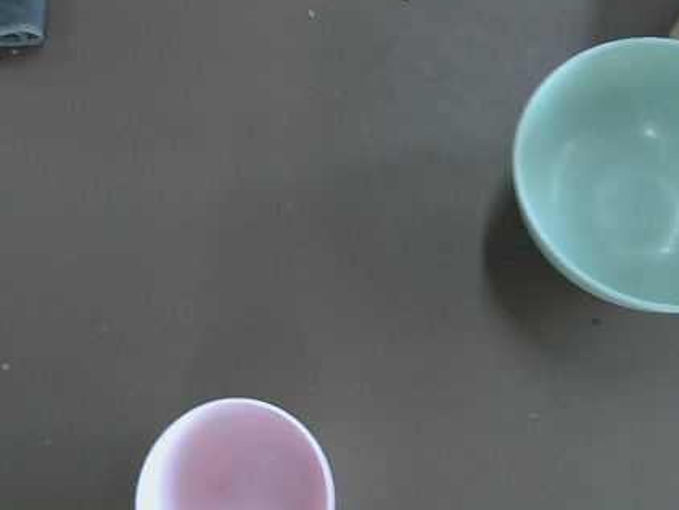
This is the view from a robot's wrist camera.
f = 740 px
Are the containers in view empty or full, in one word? Empty
What is the distance between the camera and the surface at 177,298? Use centimeters. Format: JSON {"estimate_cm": 39.3}
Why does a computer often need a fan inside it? A fan moves heat away from parts like the processor so they don't overheat.
Estimate the distance from the camera to the pink cup at pixel 234,502. Use centimeters. Format: JSON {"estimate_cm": 36.1}
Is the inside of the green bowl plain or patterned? Plain
Tell me how far into the scene the surface at 522,269 sits, measured from the camera. Use centimeters. Format: JSON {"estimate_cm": 38.5}
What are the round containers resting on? They are resting on a flat, dark greyish-brown surface.
